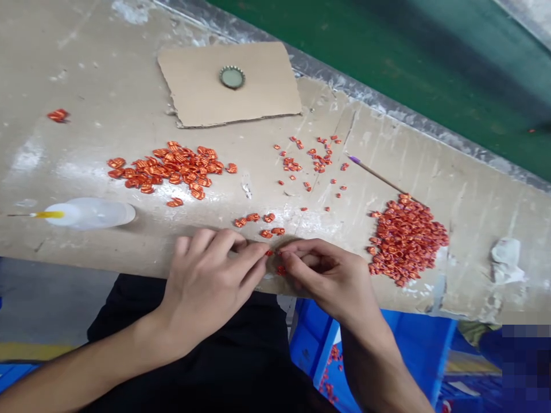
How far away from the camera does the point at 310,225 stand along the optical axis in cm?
27.3

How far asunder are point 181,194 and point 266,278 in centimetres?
18.4

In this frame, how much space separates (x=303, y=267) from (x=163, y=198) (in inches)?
7.59

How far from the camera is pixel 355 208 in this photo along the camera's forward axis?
307 mm

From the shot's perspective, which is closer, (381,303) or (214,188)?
(214,188)

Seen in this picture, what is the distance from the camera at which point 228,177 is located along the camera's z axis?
0.742ft

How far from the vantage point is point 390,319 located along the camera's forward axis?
2.191ft

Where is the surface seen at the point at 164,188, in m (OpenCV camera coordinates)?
(-0.133, -0.028, 0.196)

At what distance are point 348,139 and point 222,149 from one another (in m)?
0.194

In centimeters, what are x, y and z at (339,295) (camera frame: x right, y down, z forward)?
(6.3, 12.2, 19.4)

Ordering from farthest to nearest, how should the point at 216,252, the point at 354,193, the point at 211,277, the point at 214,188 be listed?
the point at 354,193 > the point at 214,188 > the point at 216,252 > the point at 211,277

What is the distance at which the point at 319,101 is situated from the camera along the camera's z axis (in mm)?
278

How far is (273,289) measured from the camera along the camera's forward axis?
0.813 ft

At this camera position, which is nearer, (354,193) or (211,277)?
(211,277)

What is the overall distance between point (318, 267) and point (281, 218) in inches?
3.92

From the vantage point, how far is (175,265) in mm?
174

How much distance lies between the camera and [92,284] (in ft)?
2.515

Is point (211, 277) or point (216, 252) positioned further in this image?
point (216, 252)

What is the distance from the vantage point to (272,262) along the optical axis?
24.9 centimetres

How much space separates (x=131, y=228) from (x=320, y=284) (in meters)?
0.224

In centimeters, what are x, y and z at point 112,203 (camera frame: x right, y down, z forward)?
(-16.4, -0.5, 15.7)

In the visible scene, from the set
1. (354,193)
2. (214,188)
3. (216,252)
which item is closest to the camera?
(216,252)

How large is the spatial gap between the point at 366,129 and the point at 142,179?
1.105 feet
